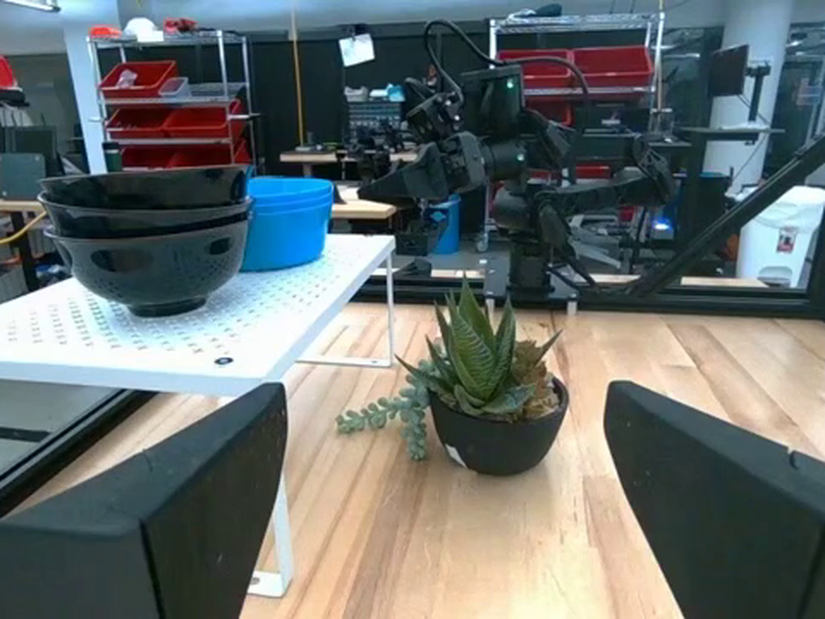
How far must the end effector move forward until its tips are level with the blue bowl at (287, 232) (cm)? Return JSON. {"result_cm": 34.3}
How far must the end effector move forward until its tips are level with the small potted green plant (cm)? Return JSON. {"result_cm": 24.1}
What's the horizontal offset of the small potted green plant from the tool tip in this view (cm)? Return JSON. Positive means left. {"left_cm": -5.2}
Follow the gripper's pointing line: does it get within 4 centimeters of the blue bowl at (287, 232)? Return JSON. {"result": false}
